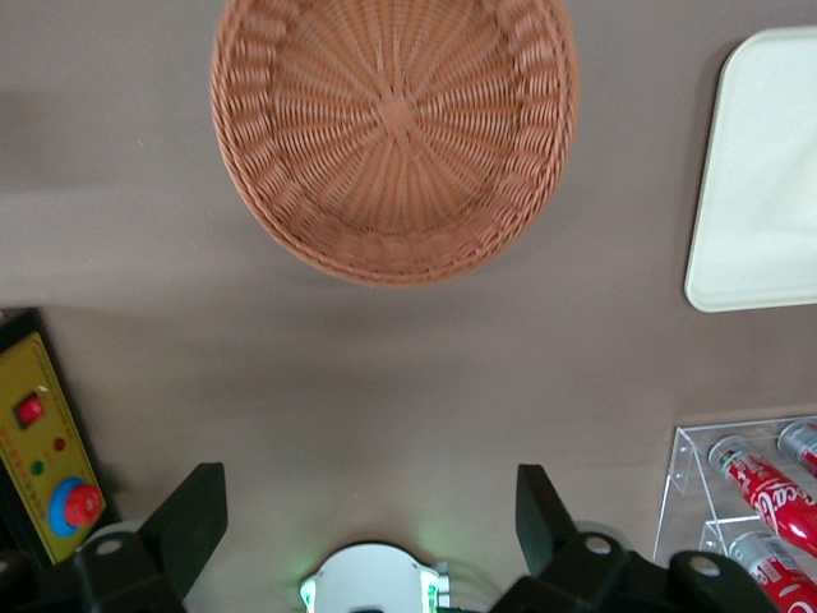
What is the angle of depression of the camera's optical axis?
67°
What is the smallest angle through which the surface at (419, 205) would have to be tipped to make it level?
1°
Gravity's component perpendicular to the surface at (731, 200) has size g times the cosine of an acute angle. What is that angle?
1°
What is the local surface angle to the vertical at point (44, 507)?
2°
